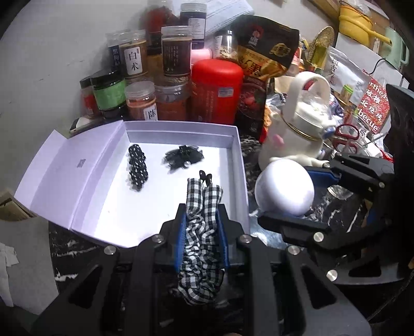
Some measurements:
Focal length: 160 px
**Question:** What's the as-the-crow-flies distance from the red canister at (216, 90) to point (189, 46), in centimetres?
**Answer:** 11 cm.

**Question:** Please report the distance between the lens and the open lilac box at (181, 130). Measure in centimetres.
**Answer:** 30 cm.

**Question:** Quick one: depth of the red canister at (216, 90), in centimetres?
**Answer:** 26 cm.

